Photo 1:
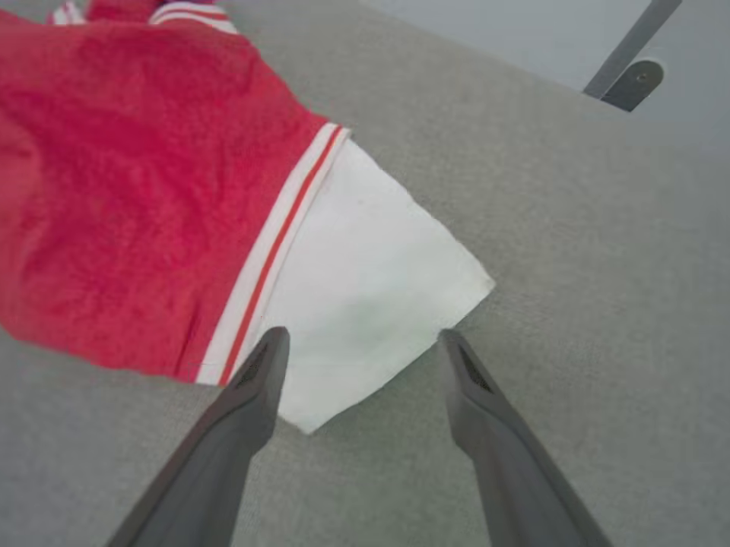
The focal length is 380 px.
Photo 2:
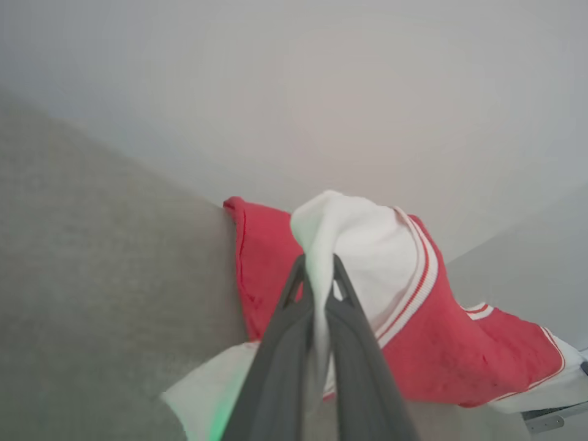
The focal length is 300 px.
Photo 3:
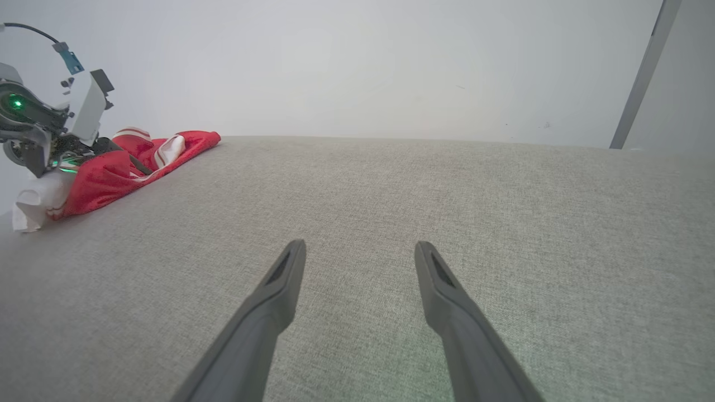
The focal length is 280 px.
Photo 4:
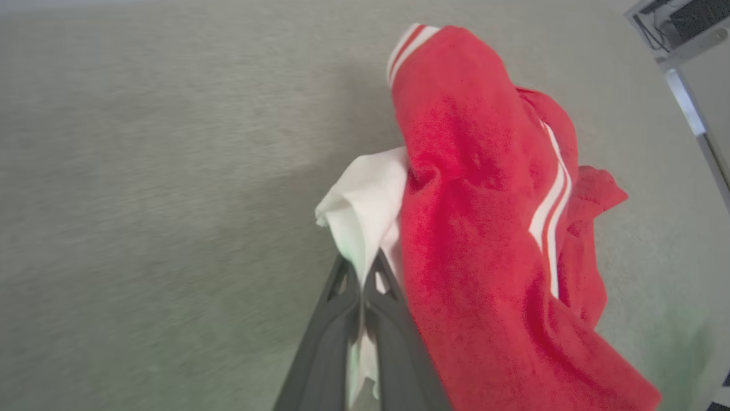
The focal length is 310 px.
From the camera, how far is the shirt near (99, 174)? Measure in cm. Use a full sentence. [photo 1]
The shirt near (99, 174) has a depth from the camera of 17.2 cm.
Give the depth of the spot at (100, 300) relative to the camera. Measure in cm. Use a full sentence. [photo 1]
The z-distance from the camera to the spot at (100, 300) is 16.7 cm.
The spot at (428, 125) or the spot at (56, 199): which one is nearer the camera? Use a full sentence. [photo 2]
The nearer to the camera, of the spot at (428, 125) and the spot at (56, 199), is the spot at (56, 199).
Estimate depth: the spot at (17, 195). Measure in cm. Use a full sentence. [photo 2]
Measured from the camera, the spot at (17, 195) is 18.6 cm away.
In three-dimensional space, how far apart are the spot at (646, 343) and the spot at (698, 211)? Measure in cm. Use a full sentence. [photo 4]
The Euclidean distance from the spot at (646, 343) to the spot at (698, 211) measures 21.9 cm.
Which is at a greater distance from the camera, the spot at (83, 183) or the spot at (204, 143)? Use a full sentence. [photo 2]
Out of the spot at (83, 183) and the spot at (204, 143), the one further from the camera is the spot at (204, 143).
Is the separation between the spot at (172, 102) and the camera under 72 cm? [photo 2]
Yes
